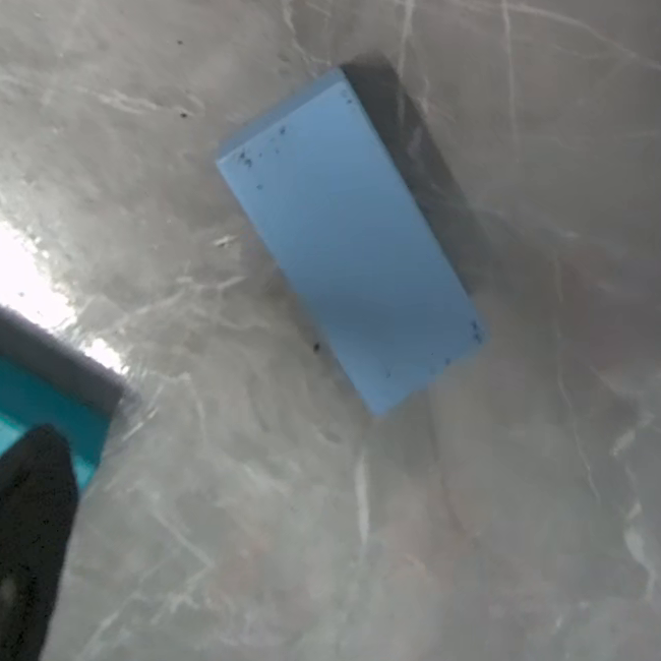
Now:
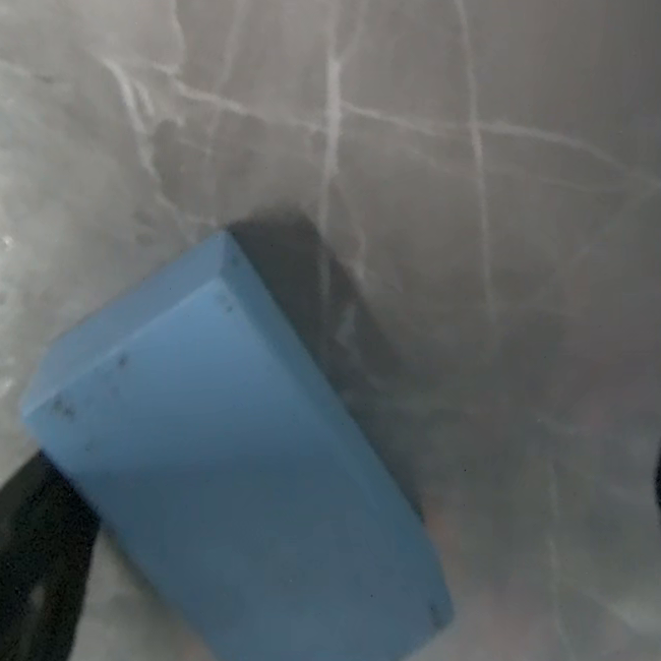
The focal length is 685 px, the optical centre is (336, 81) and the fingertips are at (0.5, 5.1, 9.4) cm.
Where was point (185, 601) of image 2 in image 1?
[312, 306]
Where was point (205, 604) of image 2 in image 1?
[326, 305]
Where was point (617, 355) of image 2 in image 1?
[604, 181]
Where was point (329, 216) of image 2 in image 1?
[405, 64]
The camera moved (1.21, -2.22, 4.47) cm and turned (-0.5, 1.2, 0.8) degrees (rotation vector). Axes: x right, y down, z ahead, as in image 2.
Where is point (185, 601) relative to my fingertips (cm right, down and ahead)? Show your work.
In image 1: (312, 306)
Lens distortion: small
Corrected for the turn = (312, 306) rotated by (0.5, -1.2, -0.8) degrees = (301, 300)
Parallax in y = 300 − 601 = -301 px
Pixels from centre = 300 − 81 = 219 px
Depth = (focal length × move down − pixels from centre × move ahead) / parallax = (685 × (-2.22) − 219 × 4.47) / (-301) = (-1520.7 − 978.93) / (-301) = -2499.63 / (-301) = 8.3 cm
Right of the camera ≈ -1.8 cm
Down from the camera ≈ 5.9 cm
From the fingertips = (right, down, depth) − fingertips = (-1.8, 5.9, 8.3) − (0.5, 5.1, 9.4) = (-2.3, 0.8, -1.1) cm
Is that point where the fingertips would close? maybe
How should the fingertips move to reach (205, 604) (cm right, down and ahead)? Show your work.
In image 1: (326, 305)
Lens distortion: small
Corrected for the turn = (326, 305) rotated by (0.5, -1.2, -0.8) degrees = (315, 299)
Parallax in y = 299 − 604 = -305 px
Pixels from centre = 299 − 81 = 218 px
Depth = (focal length × move down − pixels from centre × move ahead) / parallax = (685 × (-2.22) − 218 × 4.47) / (-305) = (-1520.7 − 974.46) / (-305) = -2495.16 / (-305) = 8.2 cm
Right of the camera ≈ -1.6 cm
Down from the camera ≈ 5.8 cm
From the fingertips = (right, down, depth) − fingertips = (-1.6, 5.8, 8.2) − (0.5, 5.1, 9.4) = (-2.1, 0.7, -1.2) cm
Is that point where the fingertips would close? maybe
